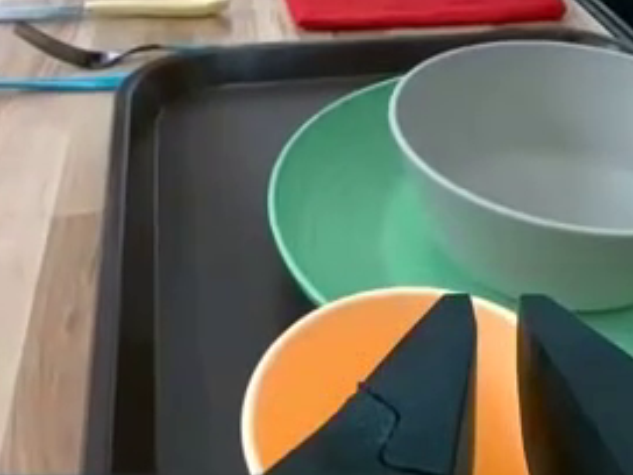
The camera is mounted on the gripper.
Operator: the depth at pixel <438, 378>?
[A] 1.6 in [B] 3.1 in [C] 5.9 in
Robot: B
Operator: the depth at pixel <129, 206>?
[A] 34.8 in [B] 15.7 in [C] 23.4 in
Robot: B
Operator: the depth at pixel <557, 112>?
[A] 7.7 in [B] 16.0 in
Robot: B
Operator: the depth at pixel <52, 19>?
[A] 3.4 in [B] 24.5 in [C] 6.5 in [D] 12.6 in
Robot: B
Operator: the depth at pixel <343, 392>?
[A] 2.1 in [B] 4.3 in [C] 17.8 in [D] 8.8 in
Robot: D
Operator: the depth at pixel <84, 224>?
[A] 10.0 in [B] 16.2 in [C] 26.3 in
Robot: B
